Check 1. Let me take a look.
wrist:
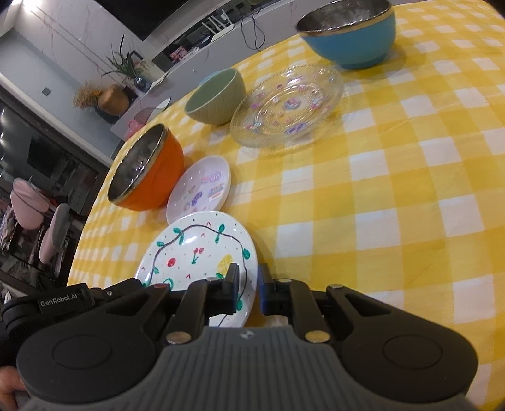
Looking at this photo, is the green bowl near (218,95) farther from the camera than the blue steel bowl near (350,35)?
yes
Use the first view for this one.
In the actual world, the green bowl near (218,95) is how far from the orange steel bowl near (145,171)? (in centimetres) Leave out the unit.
13
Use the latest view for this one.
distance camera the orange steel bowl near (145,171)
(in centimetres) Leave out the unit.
25
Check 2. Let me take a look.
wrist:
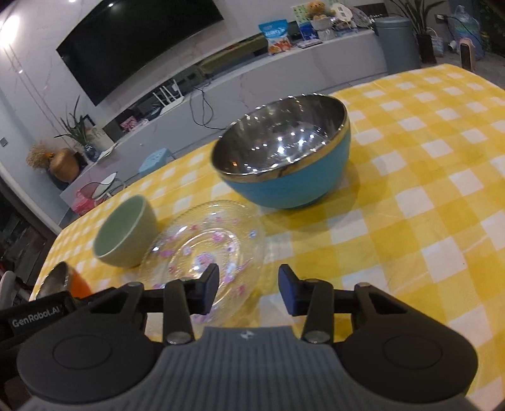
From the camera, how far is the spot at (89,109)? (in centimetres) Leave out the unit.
156
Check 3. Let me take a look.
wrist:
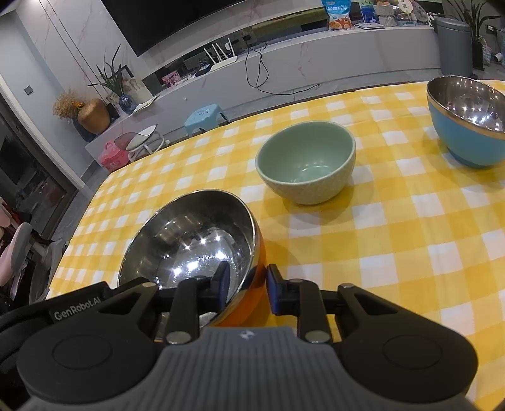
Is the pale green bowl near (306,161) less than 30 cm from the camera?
yes
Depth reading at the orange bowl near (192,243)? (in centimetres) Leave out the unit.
20
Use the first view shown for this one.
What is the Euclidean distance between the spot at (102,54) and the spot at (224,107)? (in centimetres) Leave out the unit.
231
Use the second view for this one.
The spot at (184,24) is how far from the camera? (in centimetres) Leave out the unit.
114
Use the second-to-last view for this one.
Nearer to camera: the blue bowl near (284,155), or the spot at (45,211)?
blue bowl near (284,155)
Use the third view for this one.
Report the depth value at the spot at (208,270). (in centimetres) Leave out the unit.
18
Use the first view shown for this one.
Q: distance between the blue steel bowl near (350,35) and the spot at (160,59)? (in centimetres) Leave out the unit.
213
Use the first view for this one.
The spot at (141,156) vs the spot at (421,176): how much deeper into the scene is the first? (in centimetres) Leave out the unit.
19
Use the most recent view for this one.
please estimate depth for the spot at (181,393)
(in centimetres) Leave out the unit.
4
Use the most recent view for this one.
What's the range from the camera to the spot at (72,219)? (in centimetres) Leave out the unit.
165
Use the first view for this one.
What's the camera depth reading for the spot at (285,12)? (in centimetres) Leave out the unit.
106
